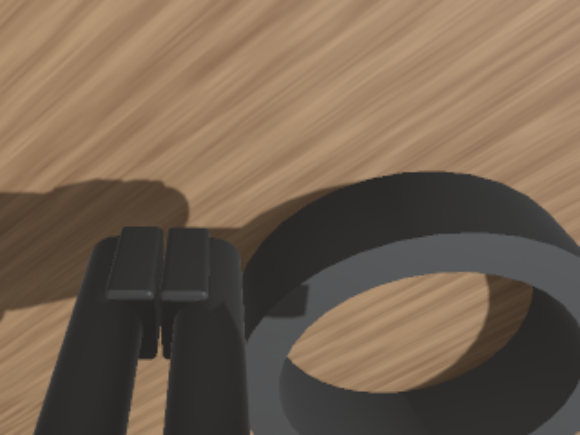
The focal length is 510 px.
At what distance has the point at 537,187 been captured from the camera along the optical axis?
14.2 cm

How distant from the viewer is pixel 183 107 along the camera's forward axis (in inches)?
4.56

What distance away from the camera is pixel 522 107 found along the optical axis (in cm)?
12.7

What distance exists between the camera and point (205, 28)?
0.344 feet

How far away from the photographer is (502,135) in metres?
0.131

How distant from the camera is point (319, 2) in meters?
0.105
